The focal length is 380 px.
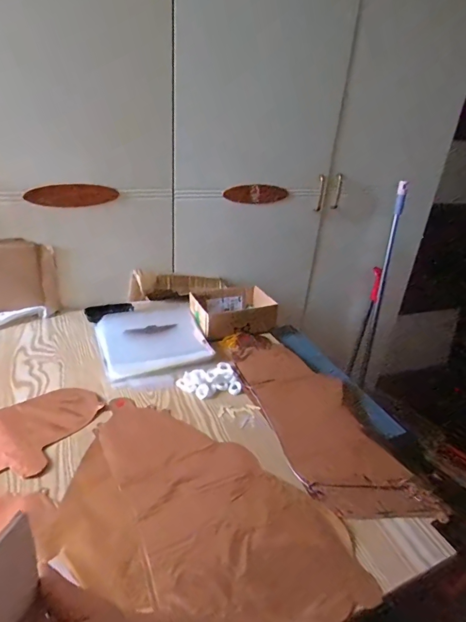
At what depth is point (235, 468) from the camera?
1.917 feet

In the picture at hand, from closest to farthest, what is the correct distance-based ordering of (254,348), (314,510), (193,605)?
(193,605), (314,510), (254,348)

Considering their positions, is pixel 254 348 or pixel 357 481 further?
pixel 254 348

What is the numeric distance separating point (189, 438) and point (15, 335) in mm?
508

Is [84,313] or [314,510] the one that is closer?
[314,510]

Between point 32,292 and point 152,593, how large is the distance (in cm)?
72.3

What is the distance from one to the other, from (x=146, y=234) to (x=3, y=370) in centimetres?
48.5

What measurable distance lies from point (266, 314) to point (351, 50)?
66.5 cm

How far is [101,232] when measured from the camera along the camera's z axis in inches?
39.34

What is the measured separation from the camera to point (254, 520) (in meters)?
0.507

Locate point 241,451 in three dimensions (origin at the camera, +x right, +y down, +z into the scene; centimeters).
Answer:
(1.4, 22.7, 62.0)

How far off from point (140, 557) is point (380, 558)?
300 millimetres

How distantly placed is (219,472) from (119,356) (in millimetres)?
349

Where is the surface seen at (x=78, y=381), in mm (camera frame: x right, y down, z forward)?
(-297, 136, 741)

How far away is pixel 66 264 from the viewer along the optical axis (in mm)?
933

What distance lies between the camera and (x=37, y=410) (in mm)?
664

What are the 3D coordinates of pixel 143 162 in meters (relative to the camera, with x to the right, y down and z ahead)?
(-0.221, -0.368, 0.955)

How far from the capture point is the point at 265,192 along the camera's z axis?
1.139 m

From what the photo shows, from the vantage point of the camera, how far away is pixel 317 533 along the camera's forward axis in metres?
0.504

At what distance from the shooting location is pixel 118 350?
0.819m

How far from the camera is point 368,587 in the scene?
453 millimetres

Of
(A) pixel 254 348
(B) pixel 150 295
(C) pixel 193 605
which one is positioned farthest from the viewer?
(B) pixel 150 295

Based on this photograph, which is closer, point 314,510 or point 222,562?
point 222,562
